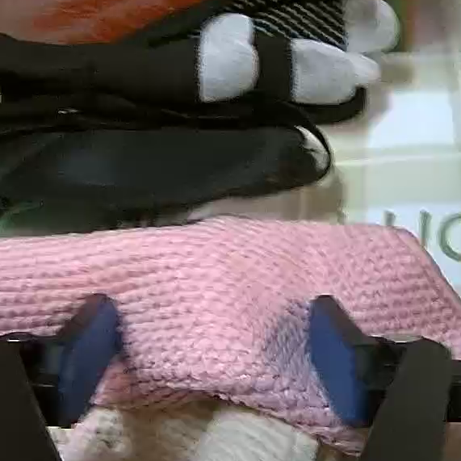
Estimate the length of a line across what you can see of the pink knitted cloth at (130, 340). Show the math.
Actual span: about 4.6 cm
Endpoints: (120, 405), (150, 228)
Span in pixels = sqrt((150 - 120)^2 + (405 - 228)^2) = 180 px
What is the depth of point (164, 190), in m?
0.213
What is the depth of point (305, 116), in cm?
24.2
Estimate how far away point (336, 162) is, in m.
0.231
